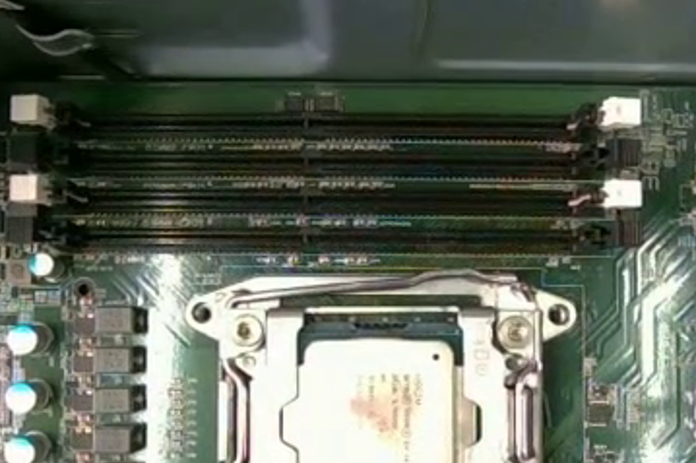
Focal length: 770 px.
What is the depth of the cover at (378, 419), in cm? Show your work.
True size ≈ 8.3 cm
Edges: (220, 419), (541, 419)
Size in pixels = 541 - 220 = 321 px
Depth = focal length × true size / size in pixels = 770 × 8.3 / 321 = 19.9 cm
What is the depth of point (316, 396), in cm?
19.5
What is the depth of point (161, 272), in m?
0.204
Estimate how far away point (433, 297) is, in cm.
20.2
